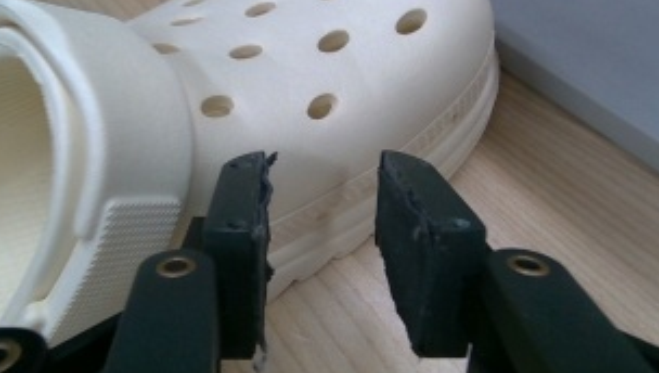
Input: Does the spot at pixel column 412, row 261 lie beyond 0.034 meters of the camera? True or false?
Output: true
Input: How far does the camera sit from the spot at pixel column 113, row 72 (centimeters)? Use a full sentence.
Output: From the lens, the spot at pixel column 113, row 72 is about 8.5 centimeters away.
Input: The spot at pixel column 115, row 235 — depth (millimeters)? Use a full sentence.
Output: The spot at pixel column 115, row 235 has a depth from the camera of 83 millimeters.
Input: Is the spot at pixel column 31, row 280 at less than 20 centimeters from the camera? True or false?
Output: true
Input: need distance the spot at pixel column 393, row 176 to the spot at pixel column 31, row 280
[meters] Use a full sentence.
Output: The 3D distance between the spot at pixel column 393, row 176 and the spot at pixel column 31, row 280 comes to 0.073 meters.
